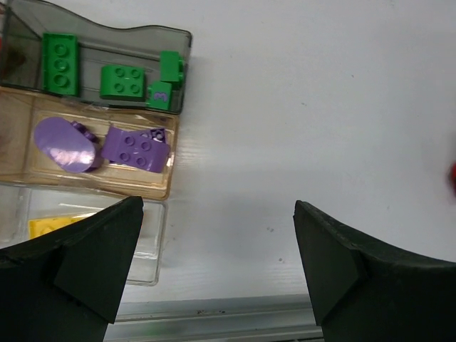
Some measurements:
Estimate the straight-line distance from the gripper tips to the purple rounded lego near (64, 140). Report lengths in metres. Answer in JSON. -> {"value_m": 0.202}
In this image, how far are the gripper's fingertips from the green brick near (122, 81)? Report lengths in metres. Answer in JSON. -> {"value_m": 0.211}
